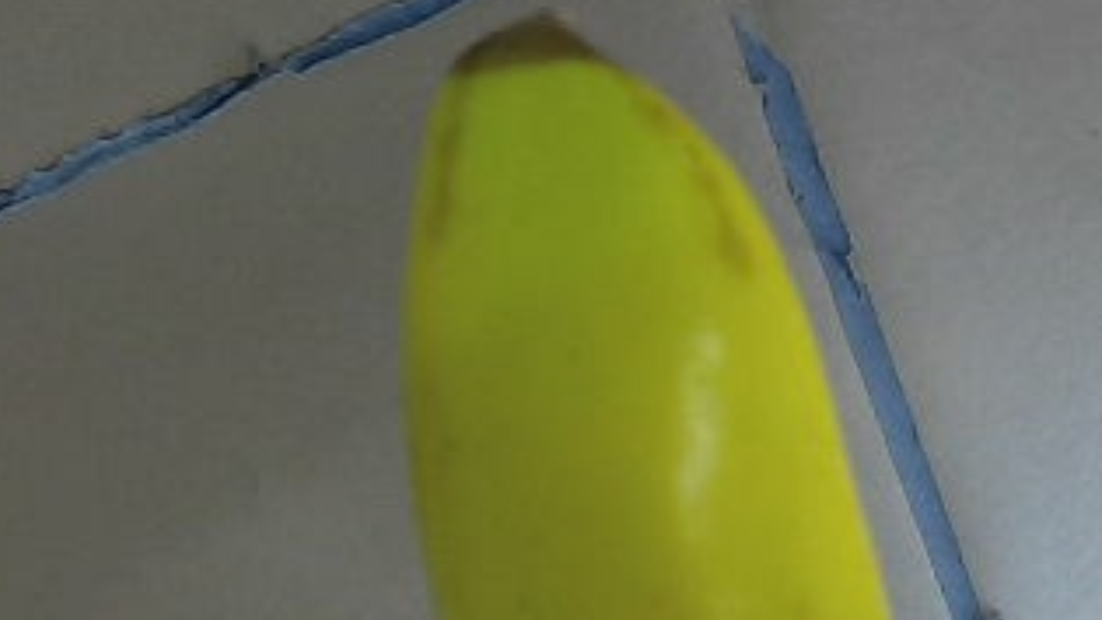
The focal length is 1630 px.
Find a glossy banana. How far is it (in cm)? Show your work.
Position in the image: (641, 523)
Edges: (425, 548), (841, 450)
Span in pixels = sqrt((841 - 425)^2 + (548 - 450)^2) = 427 px
Real span: about 4.1 cm
Distance from the camera = focal length * real span / span in pixels = 1630 * 4.1 / 427 = 15.7 cm
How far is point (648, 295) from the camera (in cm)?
14.8
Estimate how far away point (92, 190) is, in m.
0.370
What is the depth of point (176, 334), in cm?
39.5
